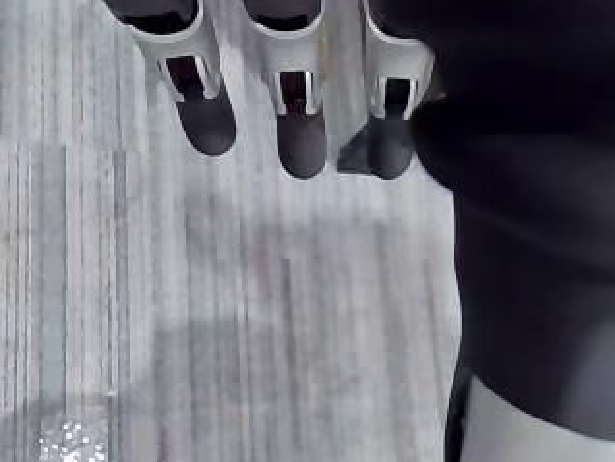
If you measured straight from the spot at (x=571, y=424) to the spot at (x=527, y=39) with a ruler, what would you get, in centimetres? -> 4.1 cm.
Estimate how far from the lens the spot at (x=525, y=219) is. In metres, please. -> 0.054 m.
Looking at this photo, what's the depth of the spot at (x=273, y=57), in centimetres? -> 14.3 cm.
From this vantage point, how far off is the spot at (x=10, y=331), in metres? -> 0.599 m.
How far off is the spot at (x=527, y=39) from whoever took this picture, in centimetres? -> 4.7 cm.
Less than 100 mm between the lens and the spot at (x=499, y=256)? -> Yes.
